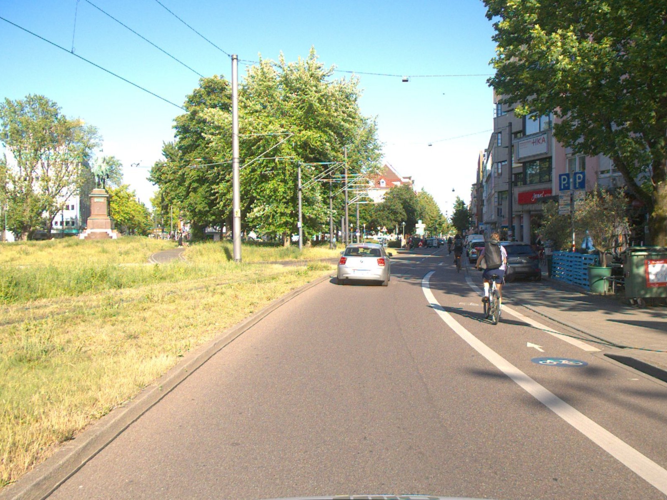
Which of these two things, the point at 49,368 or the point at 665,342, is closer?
the point at 49,368

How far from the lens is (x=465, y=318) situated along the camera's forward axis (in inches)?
555

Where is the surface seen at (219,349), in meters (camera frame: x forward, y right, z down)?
(9.37, -1.58, 1.31)

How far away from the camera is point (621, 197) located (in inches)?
722

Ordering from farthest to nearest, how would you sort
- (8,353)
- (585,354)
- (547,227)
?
(547,227)
(585,354)
(8,353)

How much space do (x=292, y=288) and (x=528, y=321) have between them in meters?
8.31

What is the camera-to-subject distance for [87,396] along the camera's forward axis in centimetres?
608

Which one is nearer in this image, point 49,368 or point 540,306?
point 49,368

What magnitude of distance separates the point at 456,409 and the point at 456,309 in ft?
32.3

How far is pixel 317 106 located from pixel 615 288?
122 ft

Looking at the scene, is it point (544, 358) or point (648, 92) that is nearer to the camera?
point (544, 358)

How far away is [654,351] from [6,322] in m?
10.9

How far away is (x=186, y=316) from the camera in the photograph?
12723 millimetres

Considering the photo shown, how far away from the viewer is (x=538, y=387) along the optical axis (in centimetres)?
737

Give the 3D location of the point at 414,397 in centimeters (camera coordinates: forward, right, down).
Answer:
(674, 81, 141)

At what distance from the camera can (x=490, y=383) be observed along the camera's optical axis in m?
7.47

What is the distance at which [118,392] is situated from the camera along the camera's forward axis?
6193 mm

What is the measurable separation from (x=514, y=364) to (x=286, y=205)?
4705cm

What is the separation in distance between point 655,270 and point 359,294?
7.98 metres

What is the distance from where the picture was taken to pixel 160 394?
649 cm

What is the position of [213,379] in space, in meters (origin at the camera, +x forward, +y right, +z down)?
(7.43, -1.32, 1.36)

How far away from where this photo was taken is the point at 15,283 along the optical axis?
16774 mm

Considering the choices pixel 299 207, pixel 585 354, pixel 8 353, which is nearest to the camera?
pixel 8 353
